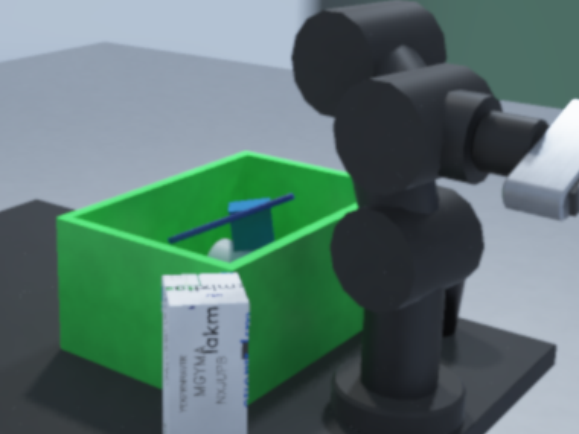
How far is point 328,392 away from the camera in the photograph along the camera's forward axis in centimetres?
123.1

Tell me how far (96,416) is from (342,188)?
0.483m

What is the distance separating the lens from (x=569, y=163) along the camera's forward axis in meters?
0.928

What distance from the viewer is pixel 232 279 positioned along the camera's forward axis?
1.044 meters

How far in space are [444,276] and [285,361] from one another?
23.7cm

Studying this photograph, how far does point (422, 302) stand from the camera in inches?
43.91

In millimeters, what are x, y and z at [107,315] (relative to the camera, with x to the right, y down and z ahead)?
(-212, 116, 1240)

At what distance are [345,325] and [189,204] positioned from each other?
0.880 feet

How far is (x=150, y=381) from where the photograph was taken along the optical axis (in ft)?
4.024

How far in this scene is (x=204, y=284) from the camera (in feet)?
3.383

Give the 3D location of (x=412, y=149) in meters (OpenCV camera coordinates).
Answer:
(0.110, -0.061, 0.977)

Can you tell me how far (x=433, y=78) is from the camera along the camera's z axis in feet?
3.324

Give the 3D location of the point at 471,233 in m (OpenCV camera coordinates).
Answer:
(0.187, 0.017, 1.127)

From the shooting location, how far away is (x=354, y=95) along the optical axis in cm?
100.9

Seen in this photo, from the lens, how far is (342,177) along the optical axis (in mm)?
1450
